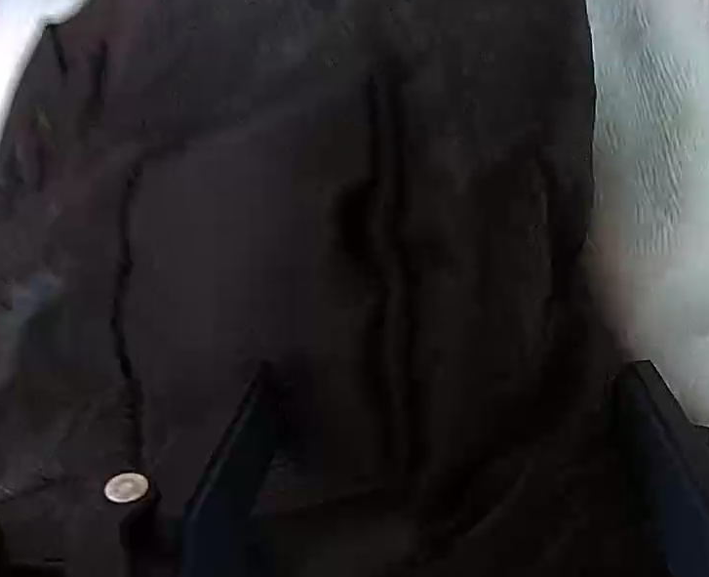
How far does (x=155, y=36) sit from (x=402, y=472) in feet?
0.720

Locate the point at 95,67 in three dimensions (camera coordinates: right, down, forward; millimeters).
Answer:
(-142, -111, 282)

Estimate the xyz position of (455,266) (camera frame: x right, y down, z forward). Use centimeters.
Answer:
(2.0, -0.4, 11.6)

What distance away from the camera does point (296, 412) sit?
0.399ft

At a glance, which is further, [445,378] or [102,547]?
[445,378]

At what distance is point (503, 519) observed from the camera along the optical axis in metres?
0.100

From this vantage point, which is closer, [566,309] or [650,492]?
[650,492]

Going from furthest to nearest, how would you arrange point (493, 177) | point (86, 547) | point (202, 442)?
point (493, 177) → point (202, 442) → point (86, 547)

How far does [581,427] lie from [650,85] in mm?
92

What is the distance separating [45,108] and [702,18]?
33.5 cm

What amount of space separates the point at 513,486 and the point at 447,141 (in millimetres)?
71

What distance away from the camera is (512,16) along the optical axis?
0.123m

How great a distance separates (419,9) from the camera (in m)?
0.135

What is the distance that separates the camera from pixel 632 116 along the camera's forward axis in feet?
0.451

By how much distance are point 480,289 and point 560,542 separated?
0.166 ft

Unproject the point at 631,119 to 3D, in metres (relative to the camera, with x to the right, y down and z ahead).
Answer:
(0.071, -0.043, 0.138)

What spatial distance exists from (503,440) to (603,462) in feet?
0.065

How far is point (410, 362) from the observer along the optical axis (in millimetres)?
117

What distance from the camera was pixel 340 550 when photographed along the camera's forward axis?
0.369 ft

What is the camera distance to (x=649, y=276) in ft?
0.421

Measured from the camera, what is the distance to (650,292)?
128mm

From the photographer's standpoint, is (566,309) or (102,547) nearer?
(102,547)

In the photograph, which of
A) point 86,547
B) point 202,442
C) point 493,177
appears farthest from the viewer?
point 493,177
